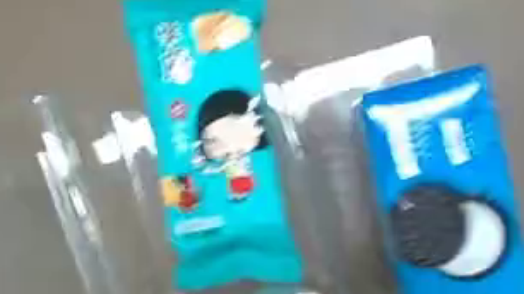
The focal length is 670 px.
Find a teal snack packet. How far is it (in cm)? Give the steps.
Location: (194, 36)
Edge pixels: (156, 146), (270, 131)
Span in the image = √((270 - 156)² + (146 - 131)²) = 115 px
Real span ≈ 4.6 cm
Depth = focal length · real span / span in the image = 670 · 4.6 / 115 = 26.8 cm
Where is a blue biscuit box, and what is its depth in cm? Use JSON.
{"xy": [446, 190], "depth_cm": 30.7}
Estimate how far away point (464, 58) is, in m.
0.382
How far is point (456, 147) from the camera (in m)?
0.305
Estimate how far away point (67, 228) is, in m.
0.388
